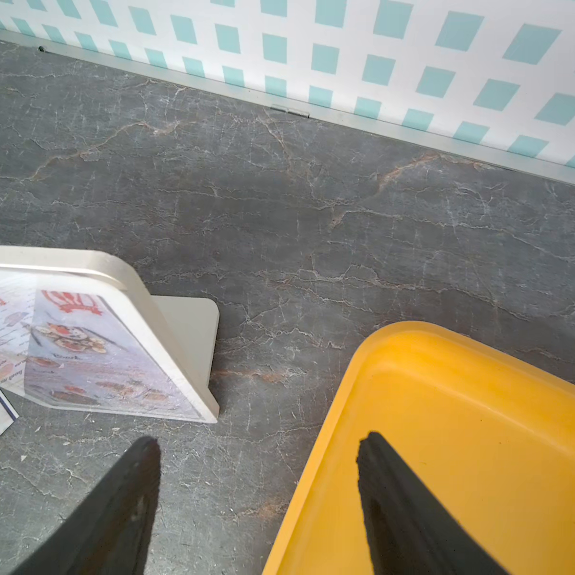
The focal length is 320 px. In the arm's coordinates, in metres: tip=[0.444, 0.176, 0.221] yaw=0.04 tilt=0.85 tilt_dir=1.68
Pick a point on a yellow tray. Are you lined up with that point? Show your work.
Yellow tray: pixel (570, 486)
Where the gripper would land if lowered vertically: (276, 432)
Error right in the picture ≈ 0.231 m
Error up in the picture ≈ -0.032 m
Picture right, in the arm's axes = (cos(yaw), sin(yaw)) = (cos(0.04), sin(0.04)) = (0.999, 0.040)
Picture up, in the arm's axes = (-sin(yaw), cos(yaw)) = (-0.040, 0.999)
Move = error right · picture right + error up · picture up = 0.231 · (0.999, 0.040) + (-0.032) · (-0.040, 0.999) = (0.232, -0.023) m
New position = tip + move = (0.444, 0.176) + (0.232, -0.023) = (0.676, 0.153) m
Distance to move = √(0.232² + (-0.023)²) = 0.233 m
Lined up (within 0.02 m)? 0.233 ≥ 0.02, so no
